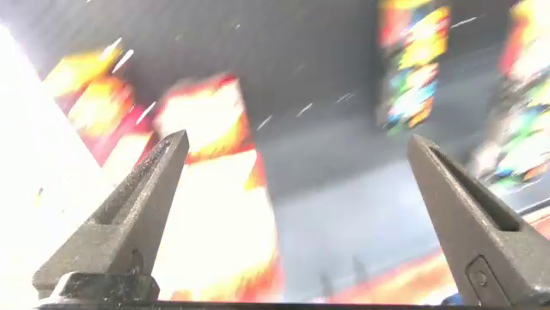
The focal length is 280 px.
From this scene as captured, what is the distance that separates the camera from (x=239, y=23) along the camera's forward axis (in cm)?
39.1

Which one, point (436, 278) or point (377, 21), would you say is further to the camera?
point (377, 21)

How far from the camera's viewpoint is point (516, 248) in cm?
6.9

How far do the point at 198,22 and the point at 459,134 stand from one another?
17.16 inches

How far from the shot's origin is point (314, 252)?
31.4 centimetres

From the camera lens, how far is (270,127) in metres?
0.490

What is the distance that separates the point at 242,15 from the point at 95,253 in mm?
388

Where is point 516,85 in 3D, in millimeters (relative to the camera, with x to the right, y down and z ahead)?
(255, -77, 295)

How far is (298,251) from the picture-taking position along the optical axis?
31.8 centimetres

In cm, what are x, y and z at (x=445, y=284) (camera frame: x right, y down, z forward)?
(16.8, 12.4, 27.5)

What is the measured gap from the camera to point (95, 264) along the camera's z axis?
6.4 cm

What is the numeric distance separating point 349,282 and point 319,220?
0.085 meters

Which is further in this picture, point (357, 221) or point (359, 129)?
point (359, 129)

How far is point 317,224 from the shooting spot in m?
0.346

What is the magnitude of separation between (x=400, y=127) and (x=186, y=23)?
1.196 ft

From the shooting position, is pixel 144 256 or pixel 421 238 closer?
pixel 144 256

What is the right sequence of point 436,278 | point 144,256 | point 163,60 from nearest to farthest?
point 144,256 → point 436,278 → point 163,60

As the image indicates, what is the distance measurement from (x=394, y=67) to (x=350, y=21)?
10.0 cm

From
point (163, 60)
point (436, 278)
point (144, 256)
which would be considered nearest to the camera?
point (144, 256)

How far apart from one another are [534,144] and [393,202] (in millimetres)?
169

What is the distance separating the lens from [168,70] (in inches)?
15.74

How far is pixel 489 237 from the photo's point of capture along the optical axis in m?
0.073

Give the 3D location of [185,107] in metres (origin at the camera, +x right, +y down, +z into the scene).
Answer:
(-0.123, -0.070, 0.385)
